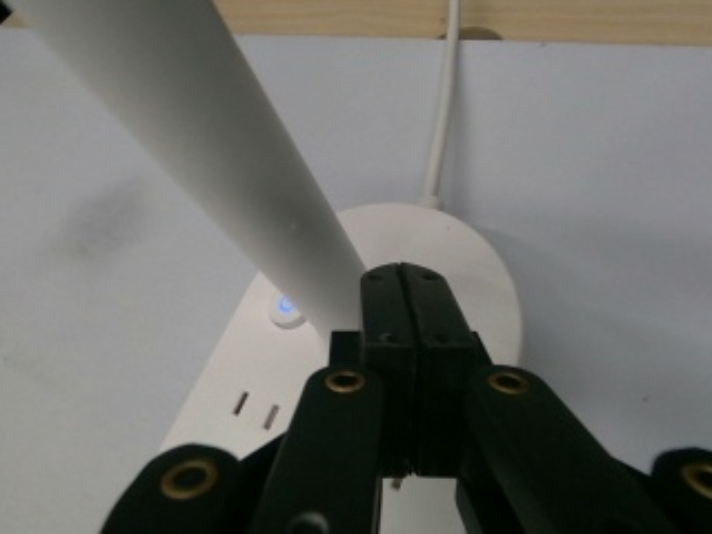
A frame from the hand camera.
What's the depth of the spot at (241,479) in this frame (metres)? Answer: 0.056 metres.
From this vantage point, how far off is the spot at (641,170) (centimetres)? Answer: 18.2 centimetres.
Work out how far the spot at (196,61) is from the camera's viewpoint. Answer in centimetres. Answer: 6.6 centimetres.
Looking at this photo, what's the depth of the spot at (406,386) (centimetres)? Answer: 7.3 centimetres.
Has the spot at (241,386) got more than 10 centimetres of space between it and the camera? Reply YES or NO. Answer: YES.
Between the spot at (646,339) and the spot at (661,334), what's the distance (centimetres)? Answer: 0.5 centimetres.
